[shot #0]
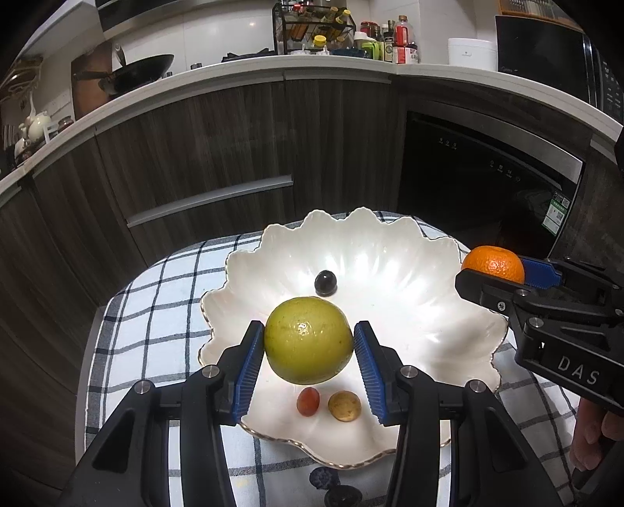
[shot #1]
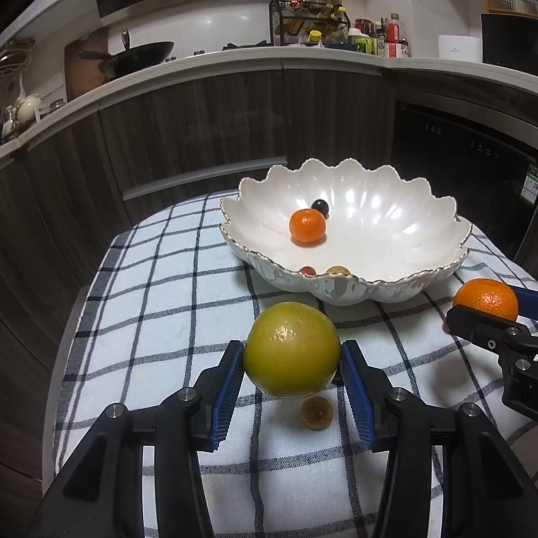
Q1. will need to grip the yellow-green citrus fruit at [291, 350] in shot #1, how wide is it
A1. 4.1 cm

